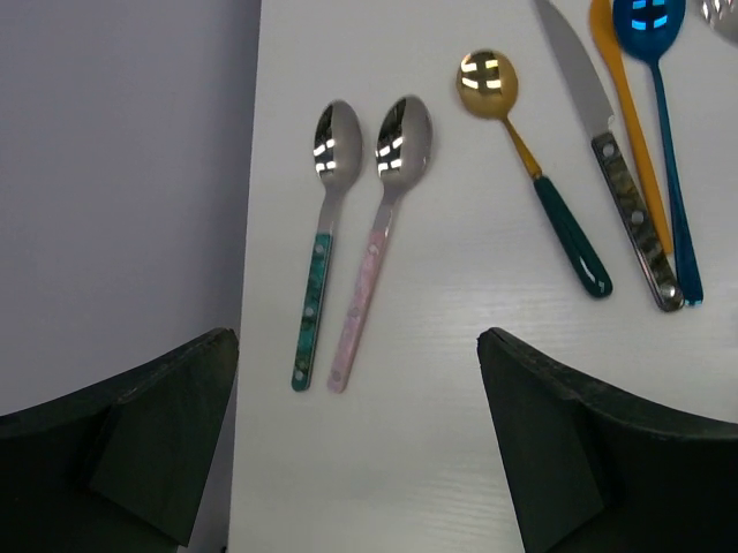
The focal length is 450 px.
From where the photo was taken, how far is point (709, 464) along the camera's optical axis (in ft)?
0.157

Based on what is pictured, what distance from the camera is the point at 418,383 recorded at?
30.1 cm

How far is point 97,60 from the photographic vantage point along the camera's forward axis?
282mm

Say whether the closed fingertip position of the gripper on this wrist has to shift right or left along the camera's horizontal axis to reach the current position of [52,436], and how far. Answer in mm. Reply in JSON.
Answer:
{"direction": "left", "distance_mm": 42}

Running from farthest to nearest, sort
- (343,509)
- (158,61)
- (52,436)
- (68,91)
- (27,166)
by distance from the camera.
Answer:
(158,61) > (343,509) > (68,91) > (27,166) > (52,436)

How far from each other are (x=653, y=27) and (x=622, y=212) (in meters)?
0.116

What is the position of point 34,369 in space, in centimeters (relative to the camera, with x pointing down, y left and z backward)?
(4.7, 18.4, -24.2)

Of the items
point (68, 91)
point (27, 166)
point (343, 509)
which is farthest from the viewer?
point (343, 509)

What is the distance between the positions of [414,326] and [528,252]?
0.292 ft

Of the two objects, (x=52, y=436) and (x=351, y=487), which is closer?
(x=52, y=436)

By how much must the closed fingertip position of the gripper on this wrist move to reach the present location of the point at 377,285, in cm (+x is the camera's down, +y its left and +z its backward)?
(-1.5, -1.0, -17.2)

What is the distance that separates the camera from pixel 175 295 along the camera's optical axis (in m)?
0.341

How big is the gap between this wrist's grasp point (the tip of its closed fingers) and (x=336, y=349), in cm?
17.7

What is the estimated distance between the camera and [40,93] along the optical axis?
9.81 inches

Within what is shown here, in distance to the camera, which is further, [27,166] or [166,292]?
[166,292]

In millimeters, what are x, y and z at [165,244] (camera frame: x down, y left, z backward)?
(-28, 154, -333)

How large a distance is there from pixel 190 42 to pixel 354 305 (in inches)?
9.98

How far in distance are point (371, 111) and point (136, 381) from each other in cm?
30.0

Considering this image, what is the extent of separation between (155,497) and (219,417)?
0.040 m

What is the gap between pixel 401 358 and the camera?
0.307 metres

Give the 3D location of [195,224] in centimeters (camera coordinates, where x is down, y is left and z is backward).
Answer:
(-4.7, 14.2, -36.1)

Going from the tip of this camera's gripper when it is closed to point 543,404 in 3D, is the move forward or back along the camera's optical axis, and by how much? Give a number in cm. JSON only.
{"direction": "back", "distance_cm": 5.6}

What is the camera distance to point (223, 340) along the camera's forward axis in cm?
13.9

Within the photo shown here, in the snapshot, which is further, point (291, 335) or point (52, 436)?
point (291, 335)

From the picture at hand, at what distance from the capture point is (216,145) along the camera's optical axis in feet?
1.248

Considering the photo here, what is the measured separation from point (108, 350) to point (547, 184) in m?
0.298

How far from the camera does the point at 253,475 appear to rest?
0.330m
